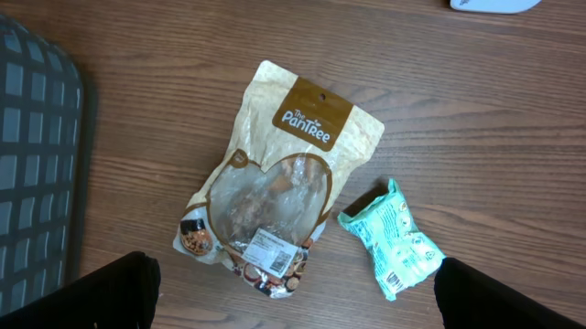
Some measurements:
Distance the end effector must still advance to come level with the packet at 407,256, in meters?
0.17 meters forward.

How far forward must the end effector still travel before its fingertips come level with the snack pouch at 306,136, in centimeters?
I'd say 22 centimeters.

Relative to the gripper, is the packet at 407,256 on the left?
No.

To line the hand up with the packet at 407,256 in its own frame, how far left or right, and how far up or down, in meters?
Move the gripper 0.12 meters right and 0.15 meters down.

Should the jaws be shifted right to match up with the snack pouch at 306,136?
Yes.

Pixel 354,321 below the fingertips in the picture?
Yes.

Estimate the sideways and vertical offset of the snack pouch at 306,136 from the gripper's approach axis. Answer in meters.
You'd move 0.01 meters right and 0.04 meters down.

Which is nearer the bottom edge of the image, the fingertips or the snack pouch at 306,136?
The fingertips are closer to the bottom edge than the snack pouch at 306,136.

